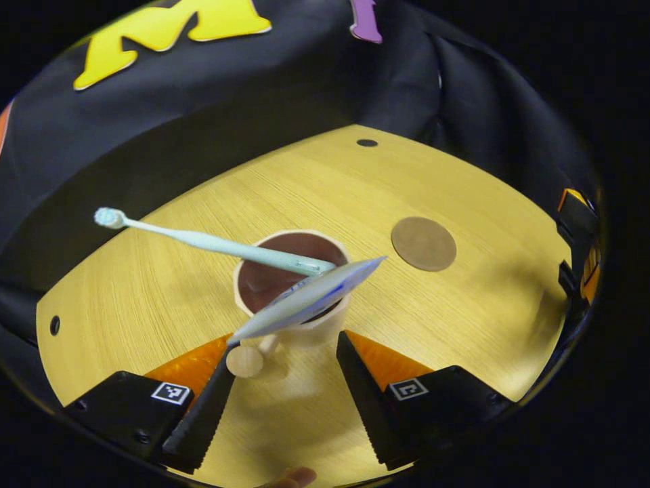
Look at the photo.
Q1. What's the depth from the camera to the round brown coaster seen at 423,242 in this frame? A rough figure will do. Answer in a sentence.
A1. The round brown coaster seen at 423,242 is at a depth of 29 cm.

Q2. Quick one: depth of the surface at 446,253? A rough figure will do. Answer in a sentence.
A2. The distance from the camera to the surface at 446,253 is 27 cm.

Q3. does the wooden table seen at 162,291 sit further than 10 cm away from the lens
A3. Yep

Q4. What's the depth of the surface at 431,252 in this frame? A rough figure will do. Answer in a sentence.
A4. From the viewpoint of this photo, the surface at 431,252 is 28 cm away.

